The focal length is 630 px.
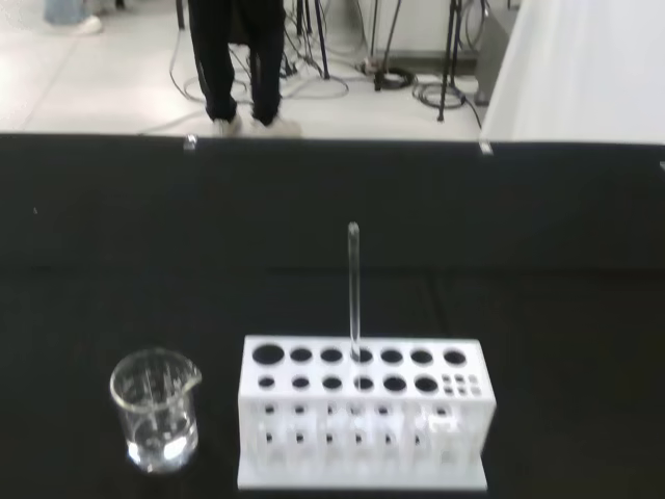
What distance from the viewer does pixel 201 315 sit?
2.457 feet

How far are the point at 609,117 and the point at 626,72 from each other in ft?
0.36

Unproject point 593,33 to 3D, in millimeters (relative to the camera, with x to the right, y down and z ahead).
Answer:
(586, -493, 1455)

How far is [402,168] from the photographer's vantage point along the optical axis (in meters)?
1.02

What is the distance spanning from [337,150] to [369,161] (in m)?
0.06

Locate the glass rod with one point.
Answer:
[352, 290]

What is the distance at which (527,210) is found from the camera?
3.106ft

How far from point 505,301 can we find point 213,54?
64.85 inches

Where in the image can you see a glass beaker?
(157, 423)

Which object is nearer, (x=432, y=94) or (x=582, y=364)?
(x=582, y=364)

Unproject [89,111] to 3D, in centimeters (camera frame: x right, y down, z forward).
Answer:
(-99.4, -56.3, 259.4)

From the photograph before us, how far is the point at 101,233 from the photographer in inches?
33.79

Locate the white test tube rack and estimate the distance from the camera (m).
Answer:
(364, 417), 0.573 m

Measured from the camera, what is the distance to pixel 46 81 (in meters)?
2.78

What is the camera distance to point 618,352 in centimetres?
73.6

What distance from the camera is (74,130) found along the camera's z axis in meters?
2.47

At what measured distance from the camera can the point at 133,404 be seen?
0.59m

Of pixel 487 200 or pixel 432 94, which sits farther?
pixel 432 94

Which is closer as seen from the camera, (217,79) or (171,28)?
(217,79)

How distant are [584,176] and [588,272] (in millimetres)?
248
